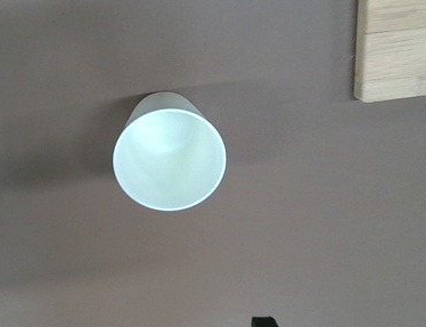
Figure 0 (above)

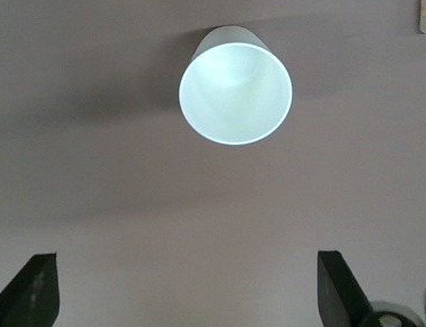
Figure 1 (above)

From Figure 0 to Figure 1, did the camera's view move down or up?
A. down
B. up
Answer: A
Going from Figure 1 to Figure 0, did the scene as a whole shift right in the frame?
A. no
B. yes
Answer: A
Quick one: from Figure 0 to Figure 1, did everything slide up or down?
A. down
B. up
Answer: B
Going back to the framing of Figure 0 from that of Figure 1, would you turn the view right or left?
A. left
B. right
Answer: B
